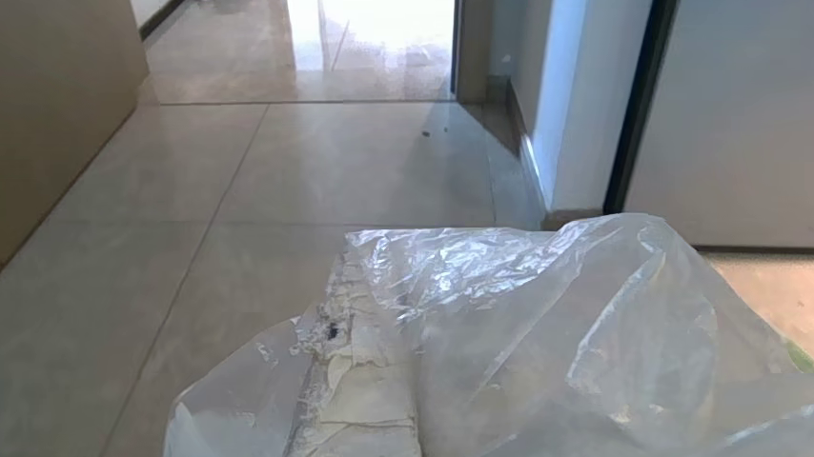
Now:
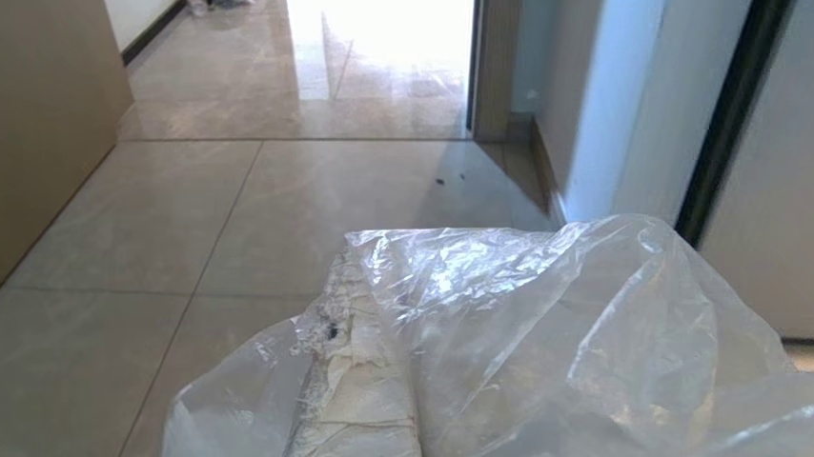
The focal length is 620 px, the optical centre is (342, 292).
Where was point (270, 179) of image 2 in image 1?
[275, 134]
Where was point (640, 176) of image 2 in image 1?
[585, 105]
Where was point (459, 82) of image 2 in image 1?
[444, 54]
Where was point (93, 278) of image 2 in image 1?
[123, 213]
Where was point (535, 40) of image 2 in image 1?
[509, 9]
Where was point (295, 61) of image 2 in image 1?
[293, 39]
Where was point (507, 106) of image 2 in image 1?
[486, 70]
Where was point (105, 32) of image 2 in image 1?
[126, 8]
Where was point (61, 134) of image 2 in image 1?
[90, 93]
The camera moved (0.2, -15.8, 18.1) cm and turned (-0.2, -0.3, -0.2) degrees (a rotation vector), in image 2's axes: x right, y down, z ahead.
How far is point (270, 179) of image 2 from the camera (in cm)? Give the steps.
Match in image 1: (275, 134)
Lens distortion: small
Without the rotation = (275, 134) rotated by (0.2, 0.3, 0.2) degrees = (279, 132)
Parallax in y = 132 - 179 = -47 px
Pixels from centre = 132 - 292 = -160 px
Depth = (focal length × move down - pixels from centre × move ahead) / parallax = (620 × (-15.8) - (-160) × 18.1) / (-47) = (-9796 - (-2896)) / (-47) = -6900 / (-47) = 146.8 cm
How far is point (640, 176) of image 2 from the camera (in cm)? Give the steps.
Match in image 1: (585, 105)
Lens distortion: small
Without the rotation = (585, 105) rotated by (0.2, 0.3, 0.2) degrees = (590, 103)
Parallax in y = 103 - 176 = -73 px
Pixels from centre = 103 - 292 = -189 px
Depth = (focal length × move down - pixels from centre × move ahead) / parallax = (620 × (-15.8) - (-189) × 18.1) / (-73) = (-9796 - (-3420.9)) / (-73) = -6375.1 / (-73) = 87.3 cm
